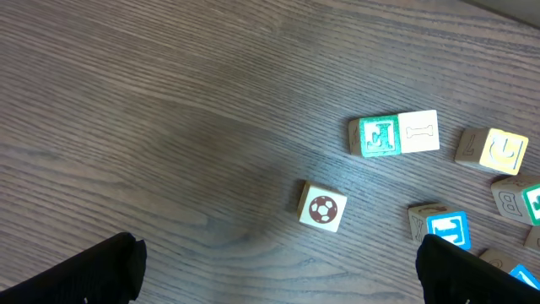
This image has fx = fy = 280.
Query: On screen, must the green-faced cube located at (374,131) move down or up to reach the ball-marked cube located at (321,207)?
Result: Down.
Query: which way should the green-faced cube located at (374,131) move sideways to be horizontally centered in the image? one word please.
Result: Left.
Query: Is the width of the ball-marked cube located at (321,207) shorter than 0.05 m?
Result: Yes.
